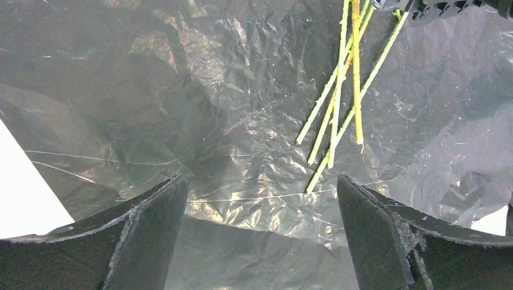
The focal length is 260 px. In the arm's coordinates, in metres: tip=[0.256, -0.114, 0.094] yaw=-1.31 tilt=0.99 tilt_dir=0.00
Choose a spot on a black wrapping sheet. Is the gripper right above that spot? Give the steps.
Black wrapping sheet: pixel (157, 89)
Going straight down, the gripper lands at: (226, 173)
Offset right in the picture ≈ -0.057 m
Offset up in the picture ≈ 0.067 m
Picture right, in the arm's axes = (cos(yaw), sin(yaw)) = (cos(-1.31), sin(-1.31)) = (0.258, -0.966)
Picture up, in the arm's axes = (-sin(yaw), cos(yaw)) = (0.966, 0.258)
Move = offset right * picture right + offset up * picture up = -0.057 * (0.258, -0.966) + 0.067 * (0.966, 0.258) = (0.050, 0.072) m
Goal = tip + move = (0.256, -0.114) + (0.050, 0.072) = (0.306, -0.042) m
Distance to move = sqrt(0.050^2 + 0.072^2) = 0.088 m
Lined up (within 0.02 m)? 0.088 >= 0.02, so no
